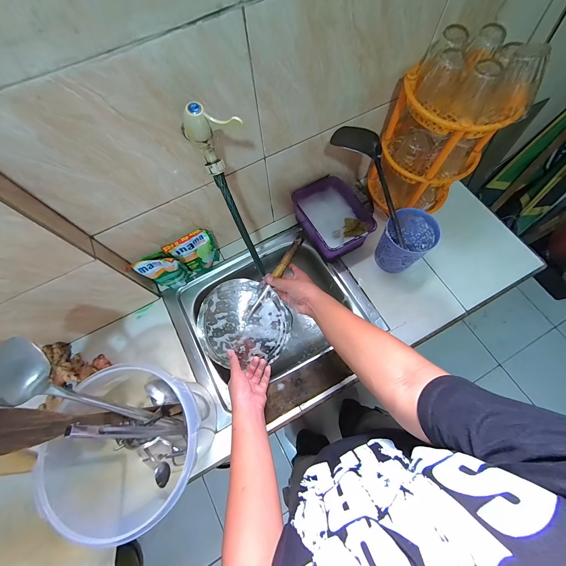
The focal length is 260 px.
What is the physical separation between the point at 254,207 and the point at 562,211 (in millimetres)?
1792

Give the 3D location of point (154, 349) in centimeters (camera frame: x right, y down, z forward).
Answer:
(-34.3, 17.9, 69.4)

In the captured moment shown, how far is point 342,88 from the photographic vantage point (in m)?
0.522

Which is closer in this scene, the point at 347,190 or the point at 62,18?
the point at 62,18

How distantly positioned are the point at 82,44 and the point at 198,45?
13.8cm

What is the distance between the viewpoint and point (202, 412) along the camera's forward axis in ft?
2.068

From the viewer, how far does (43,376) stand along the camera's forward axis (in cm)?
42.3

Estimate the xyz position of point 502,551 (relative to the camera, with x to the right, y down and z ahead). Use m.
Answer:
(0.143, 0.175, 0.169)

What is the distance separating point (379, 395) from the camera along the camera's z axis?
0.393 m

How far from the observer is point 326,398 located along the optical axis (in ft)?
2.103

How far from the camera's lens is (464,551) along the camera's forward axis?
0.596 ft

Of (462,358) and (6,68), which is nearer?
(6,68)

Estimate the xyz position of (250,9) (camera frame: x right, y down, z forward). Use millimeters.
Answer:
(-44, -369, 351)

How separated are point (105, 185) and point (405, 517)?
604 mm

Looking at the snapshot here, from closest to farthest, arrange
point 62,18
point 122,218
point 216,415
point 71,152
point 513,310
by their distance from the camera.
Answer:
1. point 62,18
2. point 71,152
3. point 122,218
4. point 216,415
5. point 513,310

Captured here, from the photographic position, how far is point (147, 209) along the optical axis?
1.755 feet

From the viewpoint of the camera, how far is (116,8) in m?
0.299

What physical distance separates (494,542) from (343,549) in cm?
12.0

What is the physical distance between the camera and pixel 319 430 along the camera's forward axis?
1.346 metres

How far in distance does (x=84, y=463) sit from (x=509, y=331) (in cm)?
194.4

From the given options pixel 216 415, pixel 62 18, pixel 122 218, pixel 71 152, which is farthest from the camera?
pixel 216 415

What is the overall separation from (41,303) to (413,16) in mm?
902
